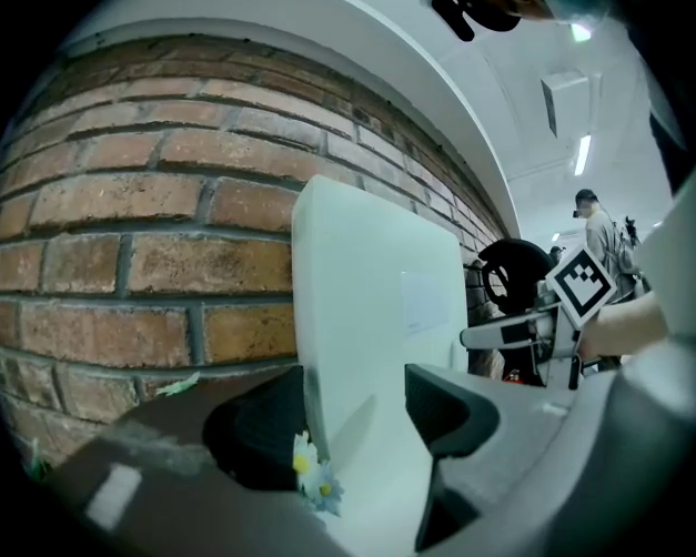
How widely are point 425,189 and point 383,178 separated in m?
0.138

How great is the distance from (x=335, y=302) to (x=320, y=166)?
6.70 inches

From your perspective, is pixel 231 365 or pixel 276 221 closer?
pixel 231 365

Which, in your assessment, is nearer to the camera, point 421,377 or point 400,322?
point 421,377

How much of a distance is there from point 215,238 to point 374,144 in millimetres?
280

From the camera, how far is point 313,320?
4.10 inches

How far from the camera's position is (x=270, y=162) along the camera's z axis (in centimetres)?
14.7

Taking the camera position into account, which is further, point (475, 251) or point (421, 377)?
point (475, 251)

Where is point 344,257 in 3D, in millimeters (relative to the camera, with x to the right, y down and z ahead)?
(-2, -15, 118)

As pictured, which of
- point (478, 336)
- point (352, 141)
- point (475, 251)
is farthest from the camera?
point (475, 251)

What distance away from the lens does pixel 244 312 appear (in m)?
0.126

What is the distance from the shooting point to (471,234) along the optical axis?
1.529 feet

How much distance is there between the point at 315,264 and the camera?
0.358 ft

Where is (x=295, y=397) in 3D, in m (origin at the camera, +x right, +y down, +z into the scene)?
(-0.026, 0.059, 0.071)

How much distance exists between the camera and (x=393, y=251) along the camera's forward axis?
0.391 ft

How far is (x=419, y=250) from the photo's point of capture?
13.2 cm

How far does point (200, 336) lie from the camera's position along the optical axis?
10.3 centimetres

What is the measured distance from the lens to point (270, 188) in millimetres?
146

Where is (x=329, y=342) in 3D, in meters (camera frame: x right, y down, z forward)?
(-0.012, 0.040, 0.100)

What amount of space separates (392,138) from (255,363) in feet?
1.395

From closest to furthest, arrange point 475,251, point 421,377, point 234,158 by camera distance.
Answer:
point 421,377
point 234,158
point 475,251

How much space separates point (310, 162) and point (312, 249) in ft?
0.447

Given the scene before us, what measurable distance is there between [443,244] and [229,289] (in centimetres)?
19.9
